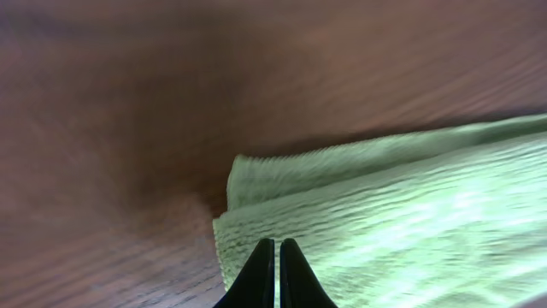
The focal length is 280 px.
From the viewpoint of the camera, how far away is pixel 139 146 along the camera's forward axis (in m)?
0.133

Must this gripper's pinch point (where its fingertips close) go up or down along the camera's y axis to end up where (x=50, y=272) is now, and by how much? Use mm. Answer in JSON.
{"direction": "down", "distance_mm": 18}

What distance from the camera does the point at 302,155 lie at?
152mm

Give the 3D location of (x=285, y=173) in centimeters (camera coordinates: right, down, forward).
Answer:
(0.5, 1.0, 14.8)

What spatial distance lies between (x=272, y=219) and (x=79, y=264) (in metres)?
0.089

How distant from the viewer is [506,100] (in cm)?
19.3

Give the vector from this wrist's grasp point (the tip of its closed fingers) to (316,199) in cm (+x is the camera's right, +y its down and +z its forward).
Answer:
(2.2, -1.1, 4.7)

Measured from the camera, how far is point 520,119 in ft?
0.589

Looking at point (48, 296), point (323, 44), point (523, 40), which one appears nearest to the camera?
point (48, 296)

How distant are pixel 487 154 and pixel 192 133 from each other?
0.580 ft

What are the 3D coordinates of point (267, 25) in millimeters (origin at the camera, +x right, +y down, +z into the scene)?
(-5, -72, 153)

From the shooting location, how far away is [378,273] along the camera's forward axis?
0.501ft

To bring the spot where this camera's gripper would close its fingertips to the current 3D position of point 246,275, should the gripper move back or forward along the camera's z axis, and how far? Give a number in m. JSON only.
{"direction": "back", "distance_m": 0.029}

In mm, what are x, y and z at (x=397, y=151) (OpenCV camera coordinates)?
(73, -2, 166)

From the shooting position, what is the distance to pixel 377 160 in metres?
0.163

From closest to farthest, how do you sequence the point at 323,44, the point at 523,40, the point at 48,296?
the point at 48,296 → the point at 323,44 → the point at 523,40

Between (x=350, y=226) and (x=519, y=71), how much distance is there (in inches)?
6.94

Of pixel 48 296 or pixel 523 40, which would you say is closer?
pixel 48 296

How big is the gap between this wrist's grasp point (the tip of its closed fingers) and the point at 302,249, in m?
0.045

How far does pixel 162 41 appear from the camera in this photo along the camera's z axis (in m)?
0.139

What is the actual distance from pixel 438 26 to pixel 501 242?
0.148 metres

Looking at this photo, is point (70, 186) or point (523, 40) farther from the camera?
point (523, 40)

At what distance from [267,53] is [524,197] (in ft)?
0.621

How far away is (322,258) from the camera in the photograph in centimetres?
13.9

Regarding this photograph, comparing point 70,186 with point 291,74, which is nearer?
point 70,186

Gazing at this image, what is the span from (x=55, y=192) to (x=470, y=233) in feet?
0.757

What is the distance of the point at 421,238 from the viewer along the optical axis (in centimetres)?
16.0
